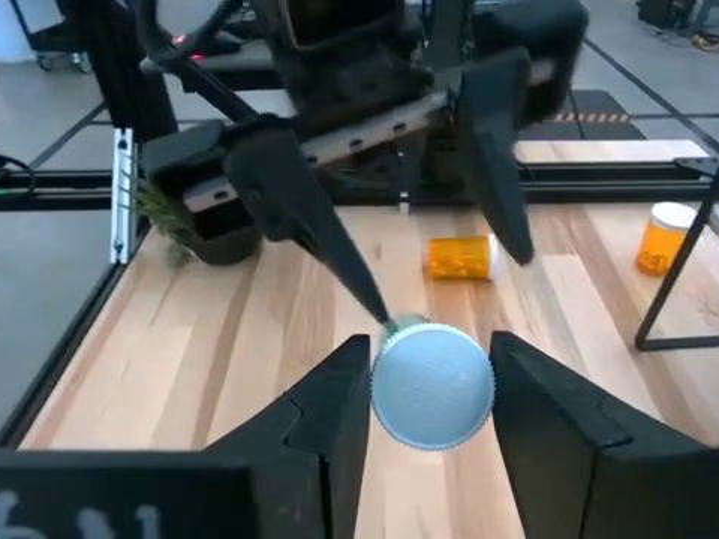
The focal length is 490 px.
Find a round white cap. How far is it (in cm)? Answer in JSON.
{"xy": [432, 375], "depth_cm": 9.6}
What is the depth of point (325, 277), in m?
0.510
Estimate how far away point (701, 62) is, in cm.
360.4
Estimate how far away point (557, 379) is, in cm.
7.9
